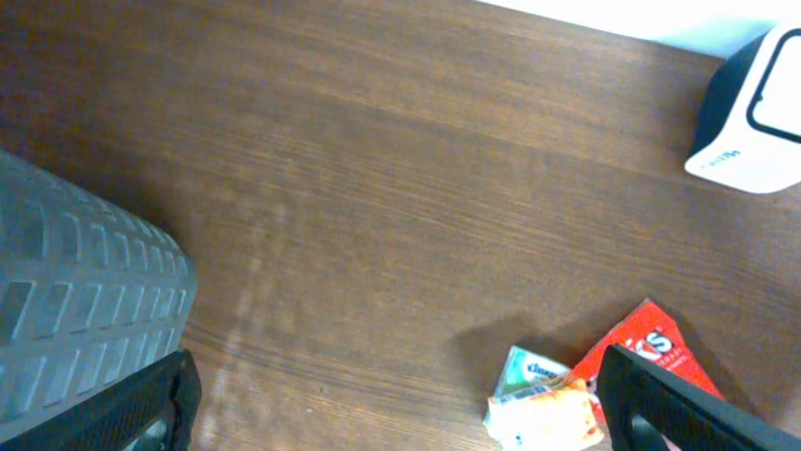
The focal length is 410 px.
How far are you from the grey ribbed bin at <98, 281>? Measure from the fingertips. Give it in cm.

21.4

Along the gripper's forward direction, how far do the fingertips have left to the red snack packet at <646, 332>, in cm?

21.5

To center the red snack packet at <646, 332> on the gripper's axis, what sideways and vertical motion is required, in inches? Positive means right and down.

8.7, 6.9

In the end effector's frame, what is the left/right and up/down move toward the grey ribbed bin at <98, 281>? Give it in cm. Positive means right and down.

-17.0, 5.5

